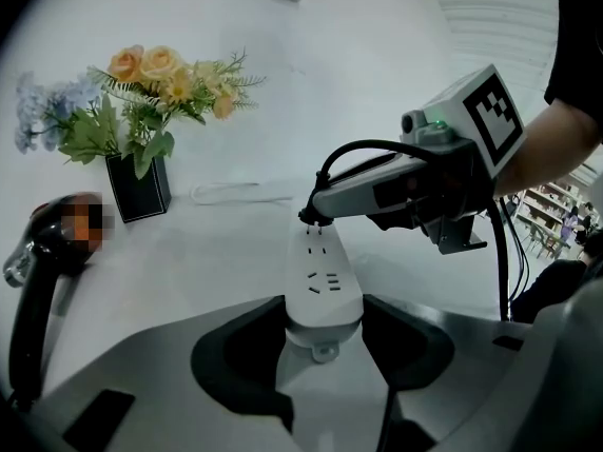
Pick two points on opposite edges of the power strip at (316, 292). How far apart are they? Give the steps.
Real size: about 4.8 cm
Edges: (285, 292), (361, 292)
Apparent size = 361 - 285 = 76 px
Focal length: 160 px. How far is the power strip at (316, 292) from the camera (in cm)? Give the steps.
Depth = focal length * real size / apparent size = 160 * 4.8 / 76 = 10.1 cm
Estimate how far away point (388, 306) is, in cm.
7.3
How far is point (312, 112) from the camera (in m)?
0.42
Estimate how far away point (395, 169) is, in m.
0.11
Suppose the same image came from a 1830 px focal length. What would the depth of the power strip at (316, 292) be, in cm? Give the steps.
Depth = focal length * real size / apparent size = 1830 * 4.8 / 76 = 115.6 cm
